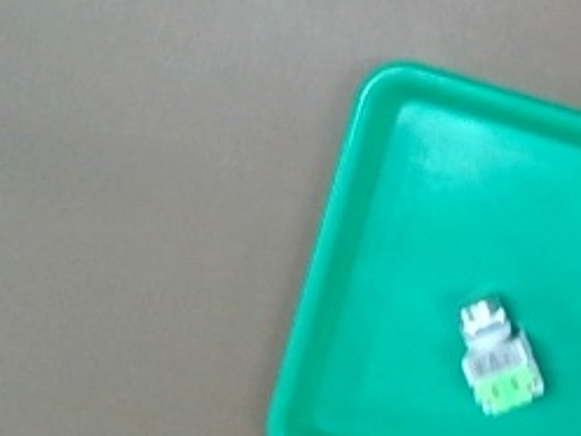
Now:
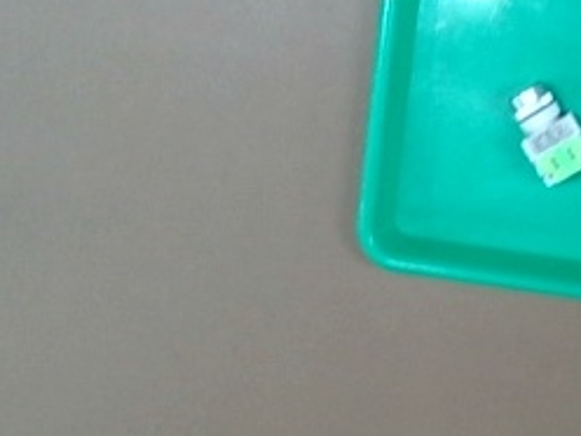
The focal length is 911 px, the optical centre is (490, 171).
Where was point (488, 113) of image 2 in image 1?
[433, 315]
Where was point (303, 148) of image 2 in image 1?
[224, 318]
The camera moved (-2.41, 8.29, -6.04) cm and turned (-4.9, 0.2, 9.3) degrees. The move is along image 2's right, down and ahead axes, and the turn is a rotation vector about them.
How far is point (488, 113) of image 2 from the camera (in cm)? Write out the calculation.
Match in image 1: (433, 315)
Lens distortion: small
Corrected for the turn = (433, 315) rotated by (4.9, -0.2, -9.3) degrees = (448, 244)
Shift in y = 244 - 113 = 131 px
Pixels from centre = 244 - 171 = 73 px
Depth = (focal length * move down - pixels from centre * move ahead) / shift = (911 * 8.29 - 73 * (-6.04)) / 131 = (7552.19 - (-440.92)) / 131 = 7993.11 / 131 = 61.0 cm
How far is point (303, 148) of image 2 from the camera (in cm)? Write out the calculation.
Match in image 1: (224, 318)
Lens distortion: small
Corrected for the turn = (224, 318) rotated by (4.9, -0.2, -9.3) degrees = (244, 280)
Shift in y = 280 - 148 = 132 px
Pixels from centre = 280 - 171 = 109 px
Depth = (focal length * move down - pixels from centre * move ahead) / shift = (911 * 8.29 - 109 * (-6.04)) / 132 = (7552.19 - (-658.36)) / 132 = 8210.55 / 132 = 62.2 cm
